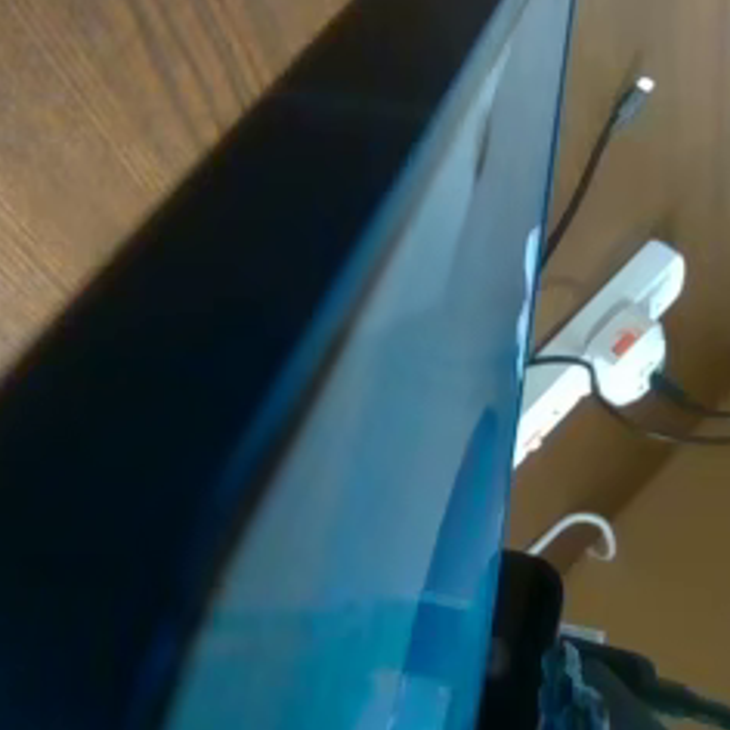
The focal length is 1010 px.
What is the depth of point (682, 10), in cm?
55.1
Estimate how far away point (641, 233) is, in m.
0.683
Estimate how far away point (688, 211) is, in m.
0.716
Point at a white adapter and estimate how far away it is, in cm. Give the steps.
Position in the image: (614, 338)
Edges: (564, 326), (636, 398)
Span in pixels = √((636 - 564)² + (398 - 326)²) = 102 px
Real span ≈ 6.9 cm
Depth = focal length × real span / span in pixels = 1010 × 6.9 / 102 = 68.3 cm
